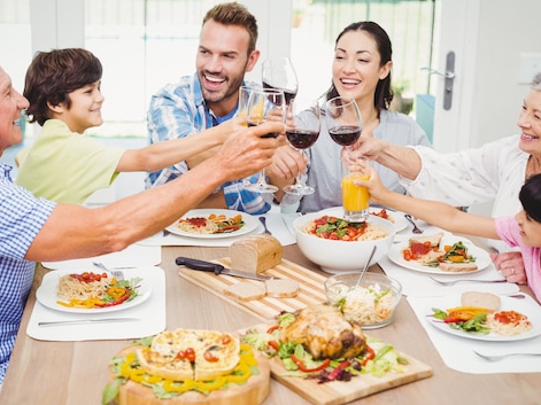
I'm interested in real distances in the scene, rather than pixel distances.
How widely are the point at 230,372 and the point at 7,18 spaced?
2980 millimetres

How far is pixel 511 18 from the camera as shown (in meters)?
4.05

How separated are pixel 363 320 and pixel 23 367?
0.72 meters

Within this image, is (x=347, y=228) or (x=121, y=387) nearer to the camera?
(x=121, y=387)

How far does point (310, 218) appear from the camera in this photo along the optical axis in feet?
7.97

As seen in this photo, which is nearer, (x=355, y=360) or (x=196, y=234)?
(x=355, y=360)

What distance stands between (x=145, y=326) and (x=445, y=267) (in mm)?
822

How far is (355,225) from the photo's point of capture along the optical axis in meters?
2.24

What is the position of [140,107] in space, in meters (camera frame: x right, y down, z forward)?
(-0.65, -0.48, 4.21)

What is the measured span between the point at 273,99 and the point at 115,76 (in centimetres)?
229

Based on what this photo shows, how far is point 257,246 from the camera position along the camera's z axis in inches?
83.9

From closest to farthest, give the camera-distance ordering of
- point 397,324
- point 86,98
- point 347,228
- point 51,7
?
1. point 397,324
2. point 347,228
3. point 86,98
4. point 51,7

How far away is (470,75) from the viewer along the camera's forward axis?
411cm

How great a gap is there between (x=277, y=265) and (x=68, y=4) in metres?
2.23

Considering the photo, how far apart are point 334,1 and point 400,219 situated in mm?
1899

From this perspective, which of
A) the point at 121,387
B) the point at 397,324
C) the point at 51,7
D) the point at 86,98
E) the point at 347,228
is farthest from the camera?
the point at 51,7

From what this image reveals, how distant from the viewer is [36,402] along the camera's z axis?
1.52 meters

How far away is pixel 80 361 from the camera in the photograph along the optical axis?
1659 mm

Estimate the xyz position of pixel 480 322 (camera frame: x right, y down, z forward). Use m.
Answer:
(0.46, 0.26, 1.82)

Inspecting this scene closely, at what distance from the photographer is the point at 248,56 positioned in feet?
10.5

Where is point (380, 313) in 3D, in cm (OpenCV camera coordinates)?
(24, 24, 183)

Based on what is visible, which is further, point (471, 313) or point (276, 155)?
point (276, 155)

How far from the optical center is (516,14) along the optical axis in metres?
4.04
